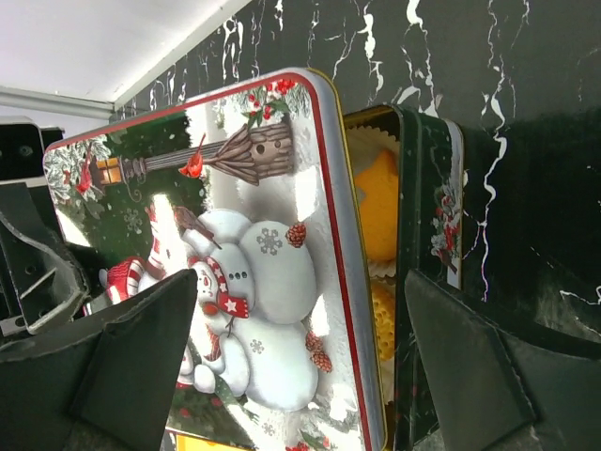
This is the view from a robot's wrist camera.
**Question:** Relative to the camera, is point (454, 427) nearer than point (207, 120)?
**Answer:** yes

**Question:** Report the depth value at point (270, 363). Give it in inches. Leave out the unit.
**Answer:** 6.2

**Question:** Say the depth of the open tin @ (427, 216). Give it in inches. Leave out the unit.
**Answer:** 6.5

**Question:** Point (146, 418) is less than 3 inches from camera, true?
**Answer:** no

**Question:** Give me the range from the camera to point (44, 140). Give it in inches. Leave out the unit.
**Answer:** 10.8

